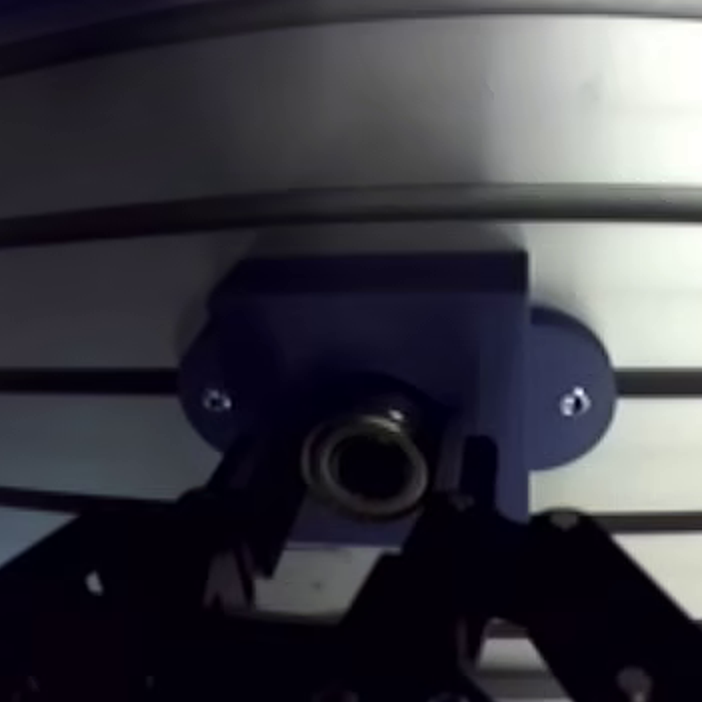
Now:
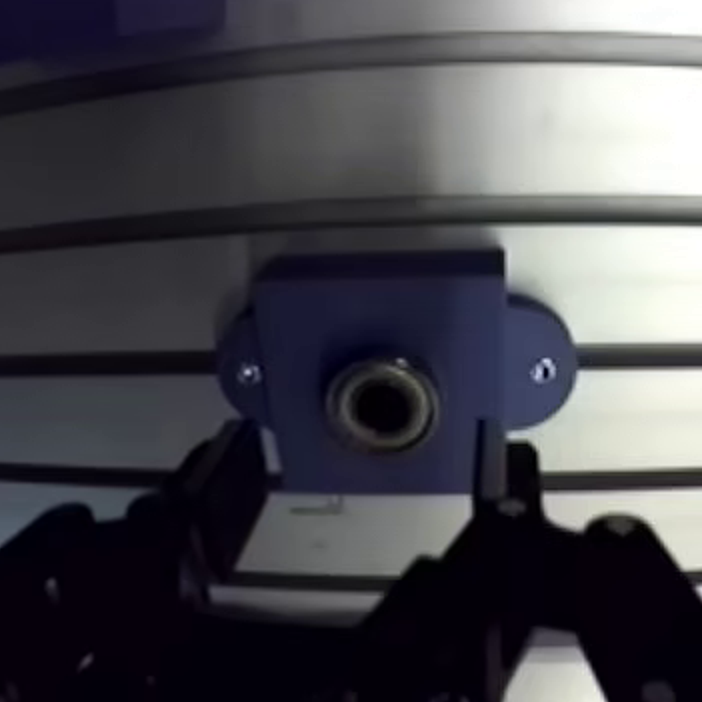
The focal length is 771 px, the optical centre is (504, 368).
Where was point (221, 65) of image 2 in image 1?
[180, 22]
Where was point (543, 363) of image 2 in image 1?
[574, 392]
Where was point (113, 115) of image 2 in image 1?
[55, 87]
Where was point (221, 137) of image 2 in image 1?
[180, 111]
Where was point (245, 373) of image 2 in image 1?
[211, 398]
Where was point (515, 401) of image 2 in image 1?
[538, 436]
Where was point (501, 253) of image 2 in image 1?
[523, 256]
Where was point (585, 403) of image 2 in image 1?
[623, 437]
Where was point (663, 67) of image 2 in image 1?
out of view
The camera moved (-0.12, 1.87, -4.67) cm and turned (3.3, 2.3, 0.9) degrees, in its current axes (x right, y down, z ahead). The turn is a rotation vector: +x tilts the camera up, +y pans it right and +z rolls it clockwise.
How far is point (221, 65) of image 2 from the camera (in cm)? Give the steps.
Same point in image 1: (180, 22)
Lens distortion: too large to triangulate
Depth: about 21.5 cm
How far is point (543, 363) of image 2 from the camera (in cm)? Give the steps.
Same point in image 1: (574, 392)
Lens distortion: small
With the camera's turn undone = (574, 392) rotated by (-3.3, -2.3, -0.9) degrees = (544, 436)
Parallax in y = 436 - 363 = 73 px
Pixels from centre = 436 - 368 = 68 px
Depth = (focal length * move down - pixels from centre * move ahead) / parallax = (771 * 1.87 - 68 * (-4.67)) / 73 = (1441.77 - (-317.56)) / 73 = 1759.33 / 73 = 24.1 cm
